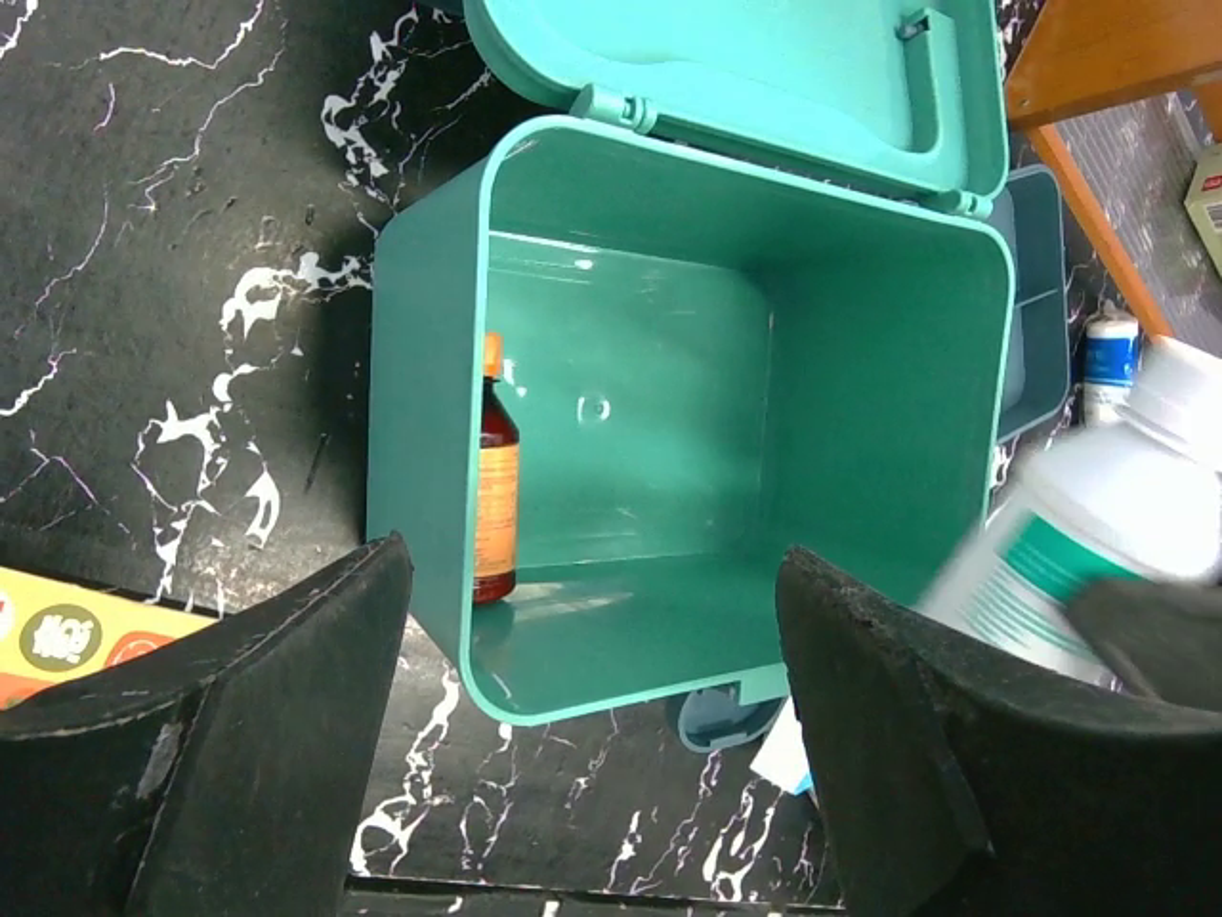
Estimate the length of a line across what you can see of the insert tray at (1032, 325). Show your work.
Actual span: about 15.7 cm
Edges: (1025, 169), (1036, 424)
Span in the image = sqrt((1036 - 1025)^2 + (424 - 169)^2) = 255 px
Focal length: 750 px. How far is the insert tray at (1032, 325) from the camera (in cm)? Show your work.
Distance from the camera = focal length * actual span / span in the image = 750 * 15.7 / 255 = 46.2 cm
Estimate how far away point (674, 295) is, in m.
0.351
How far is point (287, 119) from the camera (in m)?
0.260
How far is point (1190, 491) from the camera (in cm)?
15.8
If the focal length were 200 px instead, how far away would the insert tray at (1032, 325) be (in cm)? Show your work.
Distance from the camera = focal length * actual span / span in the image = 200 * 15.7 / 255 = 12.3 cm
